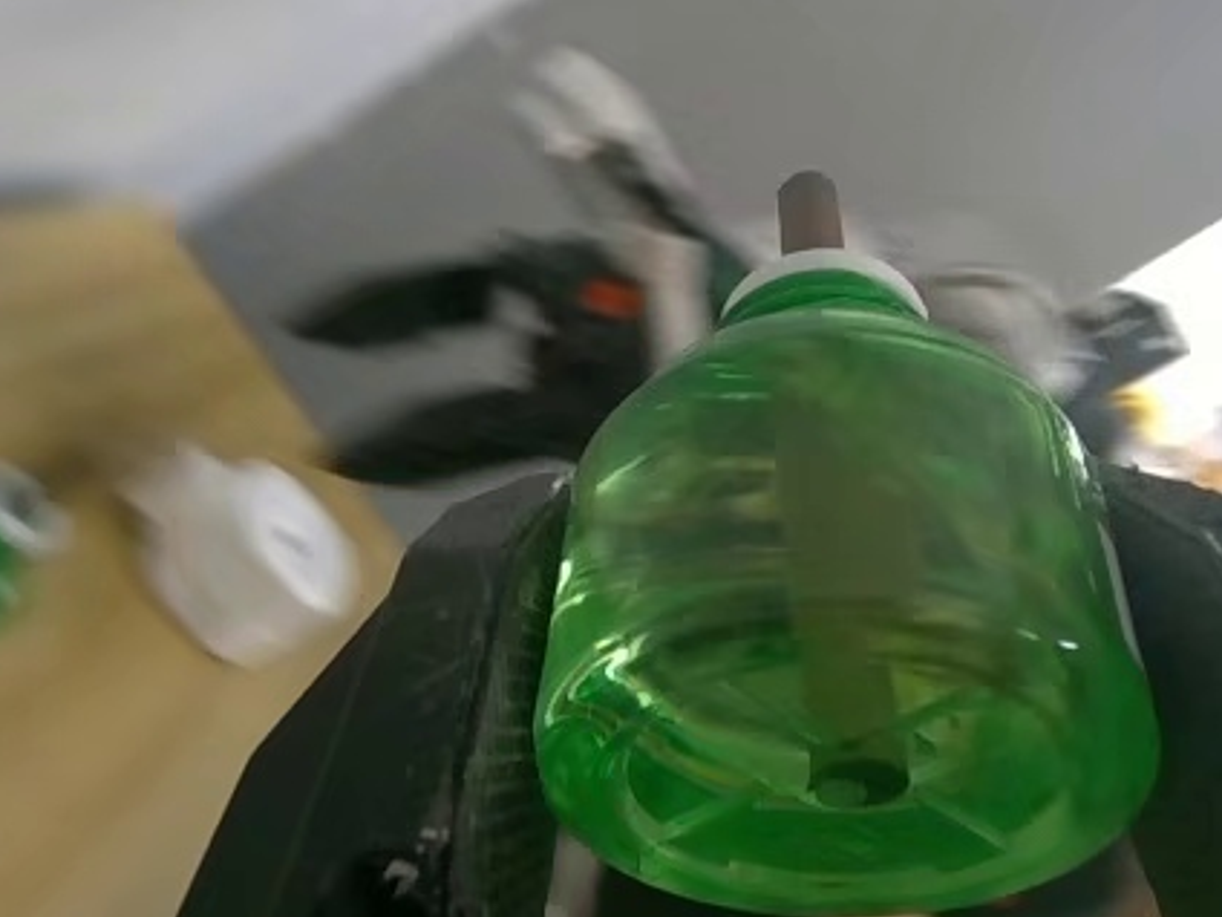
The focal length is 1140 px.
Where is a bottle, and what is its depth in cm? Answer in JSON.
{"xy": [848, 681], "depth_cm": 7.3}
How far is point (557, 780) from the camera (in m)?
0.077
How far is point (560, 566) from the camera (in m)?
0.087
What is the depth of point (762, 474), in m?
0.081
